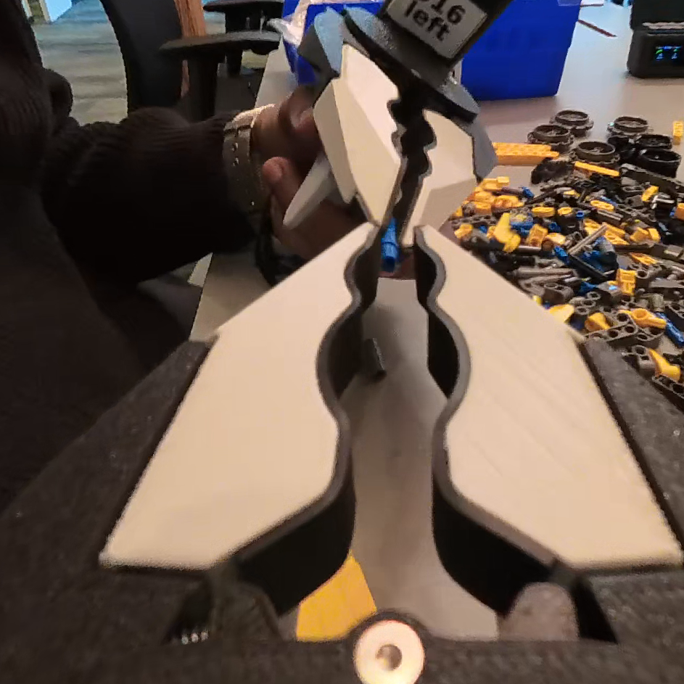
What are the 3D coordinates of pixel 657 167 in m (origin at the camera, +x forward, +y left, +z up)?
(0.407, -0.240, 0.133)

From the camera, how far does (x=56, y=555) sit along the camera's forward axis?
0.233 ft

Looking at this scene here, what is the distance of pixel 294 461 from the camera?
0.257 ft

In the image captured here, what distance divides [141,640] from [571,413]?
0.058 m

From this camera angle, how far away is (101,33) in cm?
434.9

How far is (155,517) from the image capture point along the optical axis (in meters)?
0.074

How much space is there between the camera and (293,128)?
0.855 feet

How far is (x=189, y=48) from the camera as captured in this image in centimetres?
106.7

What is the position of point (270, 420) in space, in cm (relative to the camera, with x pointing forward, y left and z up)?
(8.4, 0.9, -1.0)

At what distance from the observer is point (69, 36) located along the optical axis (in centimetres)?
437.1

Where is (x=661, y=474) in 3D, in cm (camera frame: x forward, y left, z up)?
(7.2, -4.1, -1.6)

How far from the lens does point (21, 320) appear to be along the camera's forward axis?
26.2cm

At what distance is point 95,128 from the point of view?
0.375m
